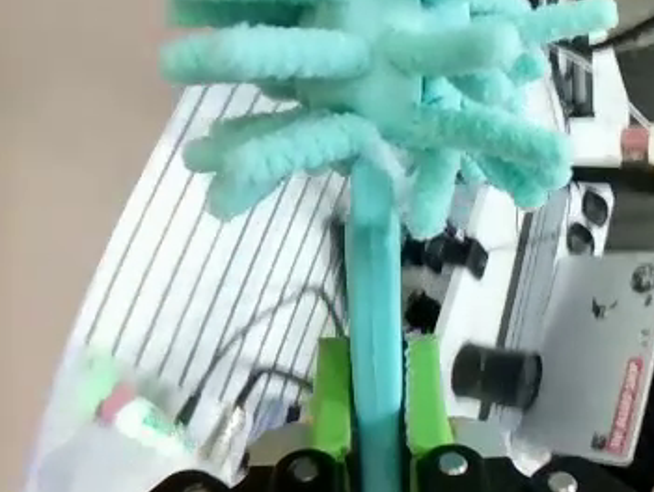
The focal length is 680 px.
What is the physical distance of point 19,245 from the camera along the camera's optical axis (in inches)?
14.13

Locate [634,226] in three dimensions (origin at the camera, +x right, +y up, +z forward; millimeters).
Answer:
(1314, 76, 2695)

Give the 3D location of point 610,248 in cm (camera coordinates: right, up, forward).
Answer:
(120.4, -1.9, 271.3)

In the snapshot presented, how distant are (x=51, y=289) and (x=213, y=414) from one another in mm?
292

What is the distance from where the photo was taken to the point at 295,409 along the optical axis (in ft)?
2.501

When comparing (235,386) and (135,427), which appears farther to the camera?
(235,386)

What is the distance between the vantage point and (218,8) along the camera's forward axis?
0.117 metres

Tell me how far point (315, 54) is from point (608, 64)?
1340 mm

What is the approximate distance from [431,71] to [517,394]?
793mm

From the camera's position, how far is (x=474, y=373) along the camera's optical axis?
86.8cm

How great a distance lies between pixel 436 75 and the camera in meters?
0.110

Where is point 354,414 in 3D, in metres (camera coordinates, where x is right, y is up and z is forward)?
(0.005, -0.033, 0.128)

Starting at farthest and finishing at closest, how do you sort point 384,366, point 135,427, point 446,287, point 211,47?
point 446,287
point 135,427
point 384,366
point 211,47

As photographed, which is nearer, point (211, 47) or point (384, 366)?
point (211, 47)

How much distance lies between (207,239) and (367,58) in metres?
0.557

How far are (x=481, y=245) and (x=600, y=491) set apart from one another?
0.825 m

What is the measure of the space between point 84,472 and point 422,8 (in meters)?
0.505

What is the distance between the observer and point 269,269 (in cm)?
72.1

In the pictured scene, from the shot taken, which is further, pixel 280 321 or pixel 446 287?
pixel 446 287

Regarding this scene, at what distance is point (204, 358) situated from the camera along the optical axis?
65.8 centimetres

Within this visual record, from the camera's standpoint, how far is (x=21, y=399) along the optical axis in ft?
1.202

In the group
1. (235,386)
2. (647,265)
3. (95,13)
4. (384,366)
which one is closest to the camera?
(384,366)

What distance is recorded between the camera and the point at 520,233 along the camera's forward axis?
1.002 metres
